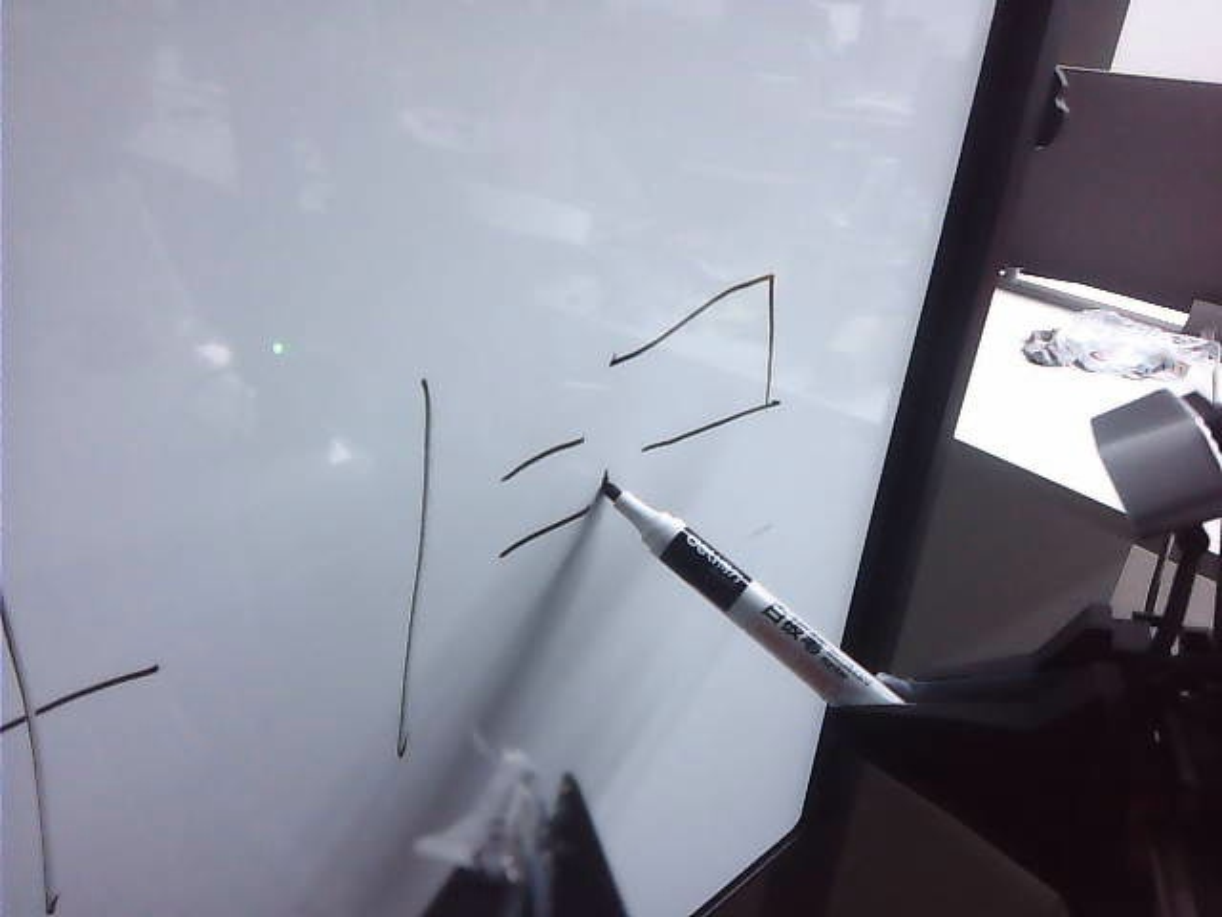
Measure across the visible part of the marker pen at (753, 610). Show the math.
True span: about 11.0 cm
Edges: (603, 489), (869, 704)
Span in pixels = sqrt((869 - 603)^2 + (704 - 489)^2) = 342 px
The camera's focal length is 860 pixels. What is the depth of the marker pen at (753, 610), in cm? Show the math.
Depth = focal length * true span / span in pixels = 860 * 11.0 / 342 = 27.7 cm
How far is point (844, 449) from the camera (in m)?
0.413
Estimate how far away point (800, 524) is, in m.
0.409
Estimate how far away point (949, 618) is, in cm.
155.7
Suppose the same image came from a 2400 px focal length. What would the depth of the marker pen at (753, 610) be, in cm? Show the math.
Depth = focal length * true span / span in pixels = 2400 * 11.0 / 342 = 77.2 cm
